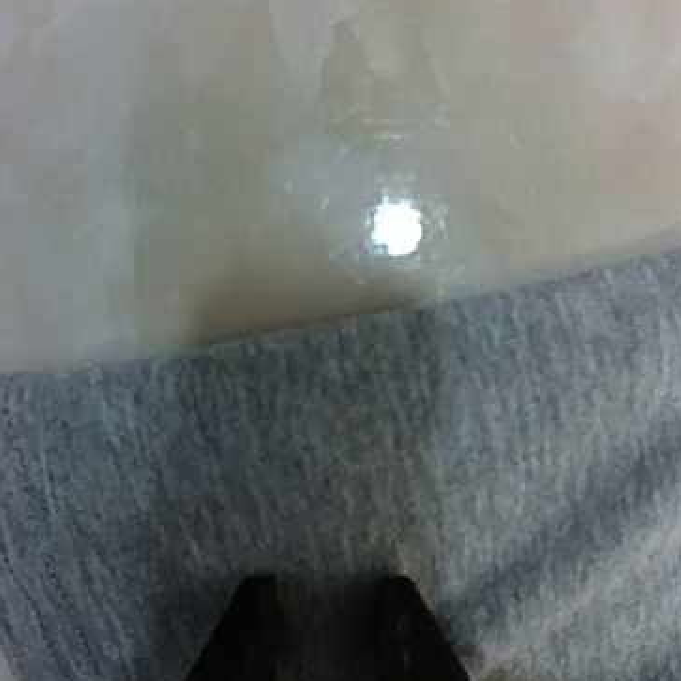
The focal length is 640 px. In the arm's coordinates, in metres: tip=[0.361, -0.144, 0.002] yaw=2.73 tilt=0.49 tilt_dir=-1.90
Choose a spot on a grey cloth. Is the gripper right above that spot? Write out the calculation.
Grey cloth: pixel (644, 476)
Going straight down, the gripper lands at: (327, 599)
Error right in the image ≈ 0.052 m
Error up in the image ≈ 0.019 m
Image right, in the arm's axes = (cos(yaw), sin(yaw)) = (cos(2.73), sin(2.73)) = (-0.916, 0.400)
Image up, in the arm's axes = (-sin(yaw), cos(yaw)) = (-0.400, -0.916)
Move = error right × image right + error up × image up = 0.052 × (-0.916, 0.400) + 0.019 × (-0.400, -0.916) = (-0.055, 0.003) m
New position = tip + move = (0.361, -0.144) + (-0.055, 0.003) = (0.306, -0.141) m
Distance to move = √((-0.055)² + 0.003²) = 0.055 m
Lined up (within 0.02 m)? 0.055 ≥ 0.02, so no
